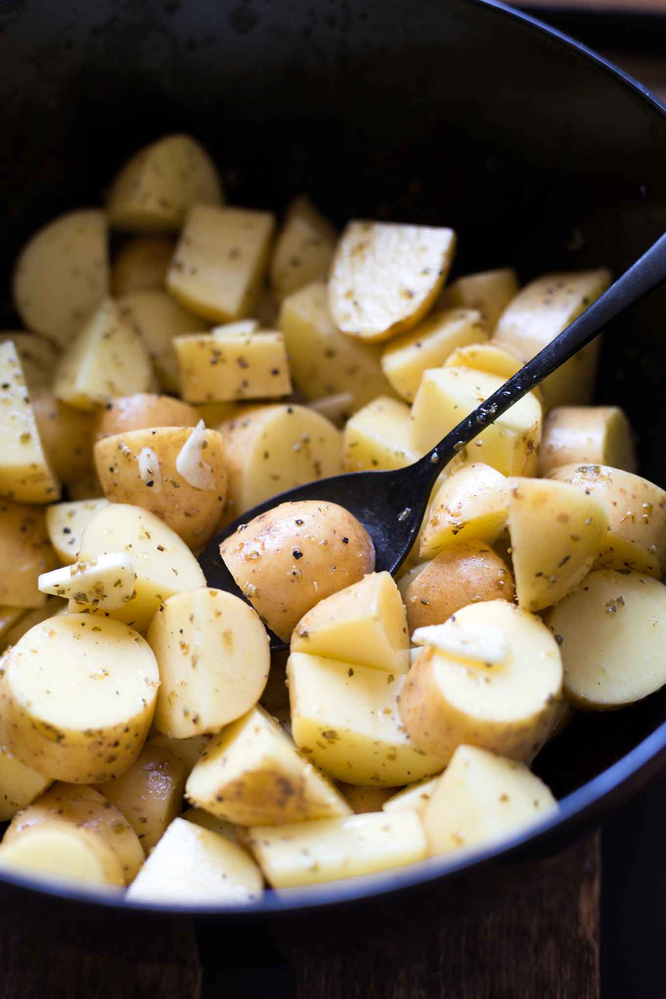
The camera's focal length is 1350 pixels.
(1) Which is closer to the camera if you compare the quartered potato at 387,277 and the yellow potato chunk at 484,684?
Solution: yellow potato chunk
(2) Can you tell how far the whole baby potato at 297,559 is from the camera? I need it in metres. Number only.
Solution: 0.329
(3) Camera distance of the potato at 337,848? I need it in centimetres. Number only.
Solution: 29.0
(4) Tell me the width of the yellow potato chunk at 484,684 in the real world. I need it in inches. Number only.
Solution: 1.5
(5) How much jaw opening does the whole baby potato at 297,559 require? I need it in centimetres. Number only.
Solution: 3.4
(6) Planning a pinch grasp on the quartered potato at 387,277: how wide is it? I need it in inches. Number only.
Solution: 1.3
